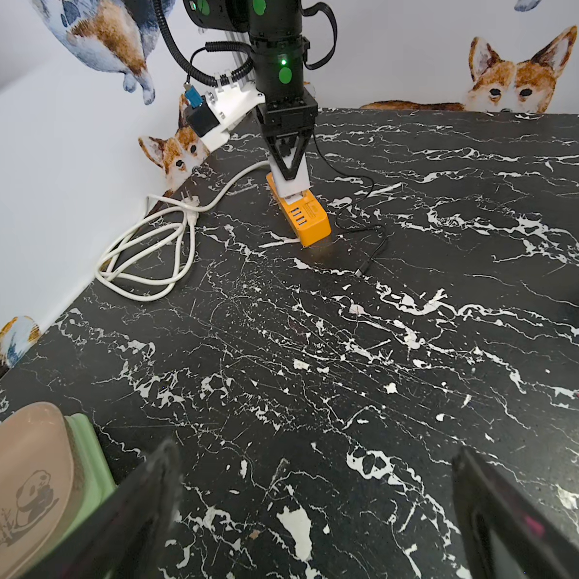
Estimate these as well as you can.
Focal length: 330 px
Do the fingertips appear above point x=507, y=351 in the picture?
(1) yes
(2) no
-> 2
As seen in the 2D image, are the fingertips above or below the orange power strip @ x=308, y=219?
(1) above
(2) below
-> 2
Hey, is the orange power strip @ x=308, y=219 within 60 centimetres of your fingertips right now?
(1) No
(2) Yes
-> 2
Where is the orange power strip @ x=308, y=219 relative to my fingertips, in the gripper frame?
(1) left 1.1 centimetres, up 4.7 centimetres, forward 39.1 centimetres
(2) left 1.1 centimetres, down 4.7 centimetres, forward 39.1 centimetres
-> 2
